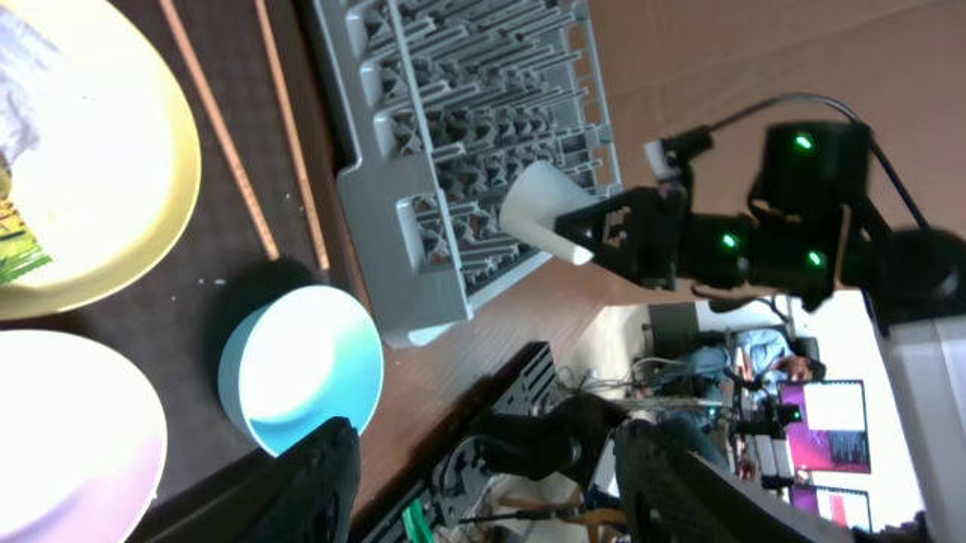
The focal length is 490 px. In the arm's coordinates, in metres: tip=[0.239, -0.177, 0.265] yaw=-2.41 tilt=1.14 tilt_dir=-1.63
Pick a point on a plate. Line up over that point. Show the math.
Plate: at (109, 178)
Where the gripper would land: (15, 406)
Error right in the image ≈ 0.017 m
Error up in the image ≈ 0.126 m
Image right, in the arm's axes = (cos(yaw), sin(yaw)) = (cos(-2.41), sin(-2.41)) = (-0.744, -0.668)
Image up, in the arm's axes = (-sin(yaw), cos(yaw)) = (0.668, -0.744)
Move = error right × image right + error up × image up = 0.017 × (-0.744, -0.668) + 0.126 × (0.668, -0.744) = (0.072, -0.105) m
New position = tip + move = (0.239, -0.177) + (0.072, -0.105) = (0.311, -0.282) m
Length of the move = √(0.072² + (-0.105)²) = 0.127 m
Lined up before moving (within 0.02 m)? 0.127 ≥ 0.02, so no
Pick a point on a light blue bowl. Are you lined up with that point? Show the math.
Light blue bowl: at (299, 370)
Where the gripper would land: (15, 406)
Error right in the image ≈ 0.159 m
Error up in the image ≈ 0.024 m
Image right, in the arm's axes = (cos(yaw), sin(yaw)) = (cos(-2.41), sin(-2.41)) = (-0.744, -0.668)
Image up, in the arm's axes = (-sin(yaw), cos(yaw)) = (0.668, -0.744)
Move = error right × image right + error up × image up = 0.159 × (-0.744, -0.668) + 0.024 × (0.668, -0.744) = (-0.102, -0.124) m
New position = tip + move = (0.239, -0.177) + (-0.102, -0.124) = (0.137, -0.301) m
Length of the move = √((-0.102)² + (-0.124)²) = 0.161 m
Lined up (within 0.02 m)? 0.161 ≥ 0.02, so no
